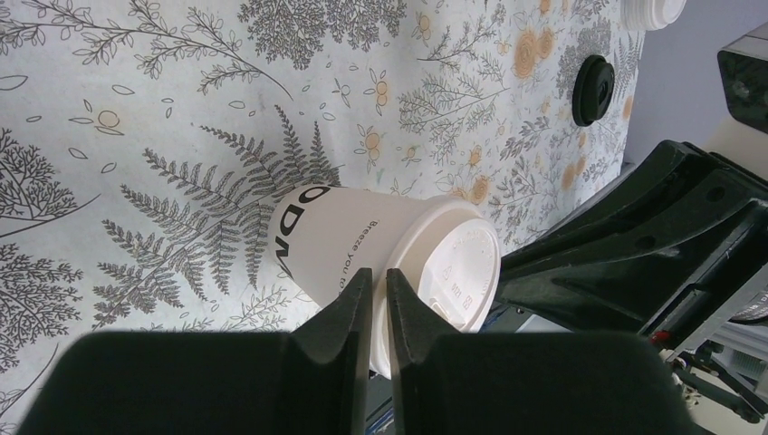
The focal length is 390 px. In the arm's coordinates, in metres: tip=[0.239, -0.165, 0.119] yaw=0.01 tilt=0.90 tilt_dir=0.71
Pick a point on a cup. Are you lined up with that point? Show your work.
Cup: pixel (342, 230)
Going straight down, the gripper lands at: (248, 206)
Gap right in the image ≈ 0.014 m
Gap up in the image ≈ 0.001 m
Image right, in the arm's axes = (cos(yaw), sin(yaw)) = (cos(0.01), sin(0.01)) = (1.000, 0.010)
Image up, in the arm's axes = (-sin(yaw), cos(yaw)) = (-0.010, 1.000)
Move = gap right · image right + gap up · image up = 0.014 · (1.000, 0.010) + 0.001 · (-0.010, 1.000) = (0.014, 0.001) m
Target = tip + move = (0.239, -0.165) + (0.014, 0.001) = (0.253, -0.164) m
Distance to move = √(0.014² + 0.001²) = 0.014 m
Lined up (within 0.02 m)? 0.014 < 0.02, so yes
